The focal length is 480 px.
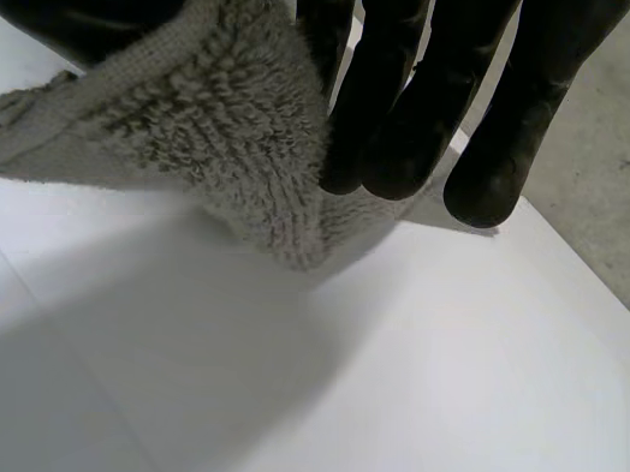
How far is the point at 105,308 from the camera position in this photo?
0.501 ft

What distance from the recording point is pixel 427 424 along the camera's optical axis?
207mm

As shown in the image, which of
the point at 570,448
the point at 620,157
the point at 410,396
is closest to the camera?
the point at 410,396

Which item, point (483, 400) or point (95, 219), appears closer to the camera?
point (95, 219)

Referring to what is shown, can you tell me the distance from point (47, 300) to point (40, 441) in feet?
0.132

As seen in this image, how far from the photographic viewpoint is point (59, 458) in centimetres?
12.3

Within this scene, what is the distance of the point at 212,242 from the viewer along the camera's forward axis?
0.194 metres

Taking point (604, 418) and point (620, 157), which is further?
point (620, 157)

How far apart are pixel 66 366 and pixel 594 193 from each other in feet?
1.856

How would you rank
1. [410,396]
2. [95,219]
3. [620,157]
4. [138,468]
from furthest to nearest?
[620,157] > [410,396] > [95,219] > [138,468]

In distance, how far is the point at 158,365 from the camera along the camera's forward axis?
0.152 m

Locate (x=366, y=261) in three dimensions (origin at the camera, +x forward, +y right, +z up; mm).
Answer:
(254, 27, -13)

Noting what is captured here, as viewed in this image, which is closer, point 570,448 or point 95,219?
point 95,219

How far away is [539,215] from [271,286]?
1.533 feet

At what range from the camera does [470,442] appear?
217 millimetres

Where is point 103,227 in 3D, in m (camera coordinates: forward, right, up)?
(0.168, -0.074, 0.003)

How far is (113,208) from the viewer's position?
0.574ft

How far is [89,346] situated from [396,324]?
0.142m

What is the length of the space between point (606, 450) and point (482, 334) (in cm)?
11.3

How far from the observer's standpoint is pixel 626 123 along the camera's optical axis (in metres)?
0.498

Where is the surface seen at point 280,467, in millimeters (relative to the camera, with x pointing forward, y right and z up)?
(155, -11, -76)

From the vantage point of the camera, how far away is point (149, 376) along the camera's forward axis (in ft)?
0.488

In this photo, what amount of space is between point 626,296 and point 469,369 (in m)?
0.410
